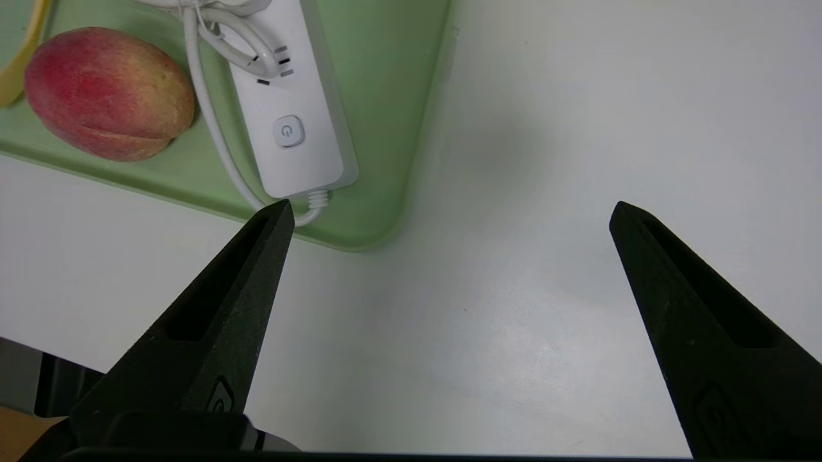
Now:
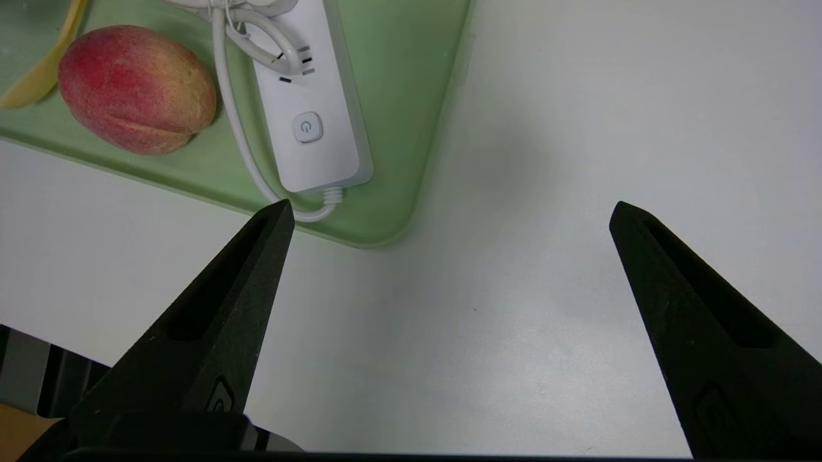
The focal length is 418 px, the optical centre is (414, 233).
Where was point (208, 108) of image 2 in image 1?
[185, 111]
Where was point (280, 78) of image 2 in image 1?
[258, 80]
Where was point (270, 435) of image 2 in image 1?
[265, 435]
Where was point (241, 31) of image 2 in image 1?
[215, 31]
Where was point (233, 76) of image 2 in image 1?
[210, 76]
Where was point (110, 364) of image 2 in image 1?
[103, 372]
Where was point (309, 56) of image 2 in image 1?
[287, 57]
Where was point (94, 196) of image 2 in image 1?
[75, 203]
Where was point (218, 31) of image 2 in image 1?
[190, 32]
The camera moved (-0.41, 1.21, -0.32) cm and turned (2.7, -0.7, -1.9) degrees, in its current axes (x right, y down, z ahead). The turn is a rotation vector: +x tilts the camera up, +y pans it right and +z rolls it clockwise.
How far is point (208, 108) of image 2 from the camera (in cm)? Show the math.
Match in image 1: (185, 111)
Lens distortion: small
Without the rotation = (185, 111) rotated by (-2.7, 0.7, 1.9) degrees = (198, 126)
Shift in y = 126 - 108 = 18 px
Pixels from centre = 126 - 233 = -107 px
Depth = (focal length * move down - pixels from centre * move ahead) / shift = (418 * 1.21 - (-107) * (-0.32)) / 18 = (505.78 - 34.24) / 18 = 471.54 / 18 = 26.2 cm
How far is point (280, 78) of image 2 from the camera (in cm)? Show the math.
Match in image 1: (258, 80)
Lens distortion: small
Without the rotation = (258, 80) rotated by (-2.7, 0.7, 1.9) degrees = (271, 98)
Shift in y = 98 - 78 = 20 px
Pixels from centre = 98 - 233 = -135 px
Depth = (focal length * move down - pixels from centre * move ahead) / shift = (418 * 1.21 - (-135) * (-0.32)) / 20 = (505.78 - 43.2) / 20 = 462.58 / 20 = 23.1 cm
